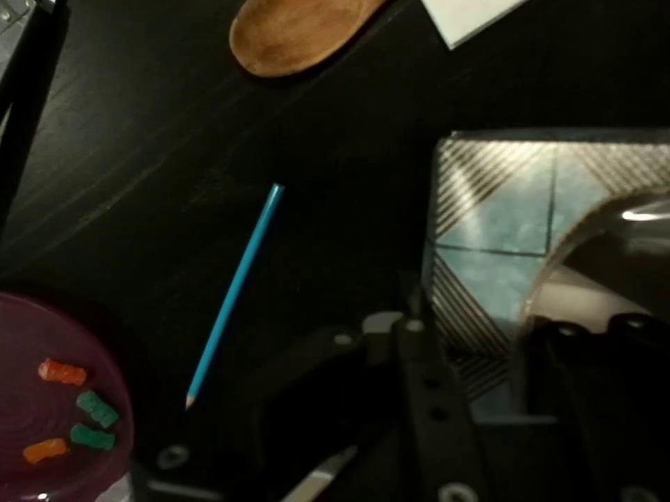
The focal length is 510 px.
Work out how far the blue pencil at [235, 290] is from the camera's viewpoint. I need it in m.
Roughly 0.340 metres.
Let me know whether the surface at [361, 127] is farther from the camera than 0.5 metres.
No.
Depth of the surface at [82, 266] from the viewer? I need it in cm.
33.3 centimetres or so.
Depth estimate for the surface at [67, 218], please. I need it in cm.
The depth is 32.3 centimetres.
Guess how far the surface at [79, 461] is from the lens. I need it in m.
0.369 metres or so.
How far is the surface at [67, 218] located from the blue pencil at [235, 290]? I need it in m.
Roughly 0.115 metres in a straight line.
